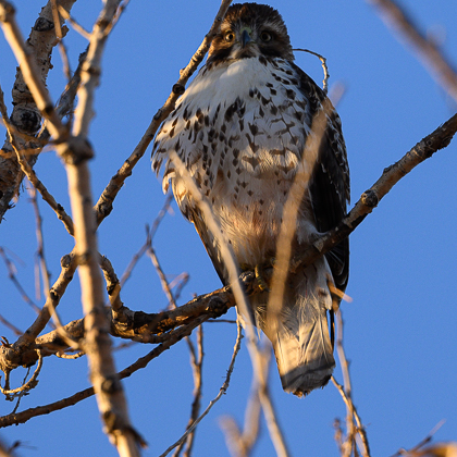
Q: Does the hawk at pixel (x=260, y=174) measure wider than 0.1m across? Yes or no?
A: yes
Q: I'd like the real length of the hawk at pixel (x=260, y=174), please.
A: approx. 0.480m
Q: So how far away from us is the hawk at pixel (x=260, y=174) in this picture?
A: approx. 1.917m
